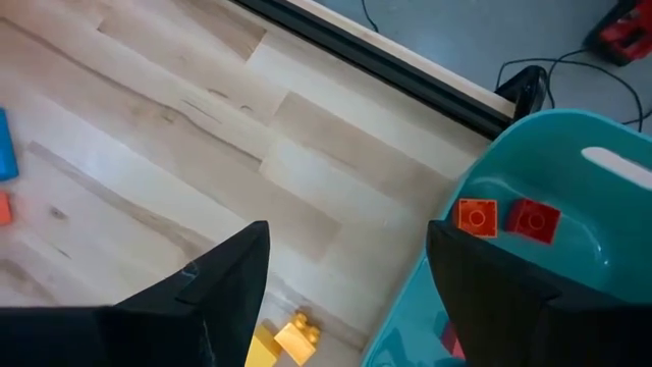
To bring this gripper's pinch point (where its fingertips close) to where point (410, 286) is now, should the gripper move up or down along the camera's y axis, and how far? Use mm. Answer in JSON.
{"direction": "down", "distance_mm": 77}

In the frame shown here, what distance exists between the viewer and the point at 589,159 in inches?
9.02

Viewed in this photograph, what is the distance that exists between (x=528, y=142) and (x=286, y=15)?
0.248 meters

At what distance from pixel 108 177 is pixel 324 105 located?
0.228m

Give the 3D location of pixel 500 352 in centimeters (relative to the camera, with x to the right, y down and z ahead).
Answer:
(3.8, 3.7, 7.1)

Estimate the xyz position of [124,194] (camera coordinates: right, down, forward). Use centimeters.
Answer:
(-19.9, 1.3, 32.7)

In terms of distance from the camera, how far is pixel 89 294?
316 millimetres

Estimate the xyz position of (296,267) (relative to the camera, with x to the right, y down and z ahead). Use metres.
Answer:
(-0.026, 0.080, 0.310)

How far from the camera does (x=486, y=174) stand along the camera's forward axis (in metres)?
0.300

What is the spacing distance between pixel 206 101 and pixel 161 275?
0.577 ft

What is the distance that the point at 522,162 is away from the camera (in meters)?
0.264

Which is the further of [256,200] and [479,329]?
[256,200]

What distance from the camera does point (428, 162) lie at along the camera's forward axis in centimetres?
31.6

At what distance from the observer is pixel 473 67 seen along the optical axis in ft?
3.913

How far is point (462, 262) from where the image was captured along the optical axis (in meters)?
0.085

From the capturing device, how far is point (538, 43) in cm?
119.1

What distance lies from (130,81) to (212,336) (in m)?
0.358

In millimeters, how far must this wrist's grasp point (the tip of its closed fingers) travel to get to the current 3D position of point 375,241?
207

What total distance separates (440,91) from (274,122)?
0.531 ft

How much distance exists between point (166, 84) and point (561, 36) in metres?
1.396

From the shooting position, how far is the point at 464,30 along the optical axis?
1214 mm

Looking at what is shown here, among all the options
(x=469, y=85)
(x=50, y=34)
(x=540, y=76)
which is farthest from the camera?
(x=50, y=34)

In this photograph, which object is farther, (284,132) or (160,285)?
(284,132)

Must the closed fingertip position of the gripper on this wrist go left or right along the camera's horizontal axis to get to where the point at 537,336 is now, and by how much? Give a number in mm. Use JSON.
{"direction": "right", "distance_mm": 29}

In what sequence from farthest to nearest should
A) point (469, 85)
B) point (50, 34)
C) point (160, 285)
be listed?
1. point (50, 34)
2. point (469, 85)
3. point (160, 285)

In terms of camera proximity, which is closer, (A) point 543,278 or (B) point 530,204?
(A) point 543,278

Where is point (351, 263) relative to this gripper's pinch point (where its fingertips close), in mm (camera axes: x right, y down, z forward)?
(15, 58, 199)
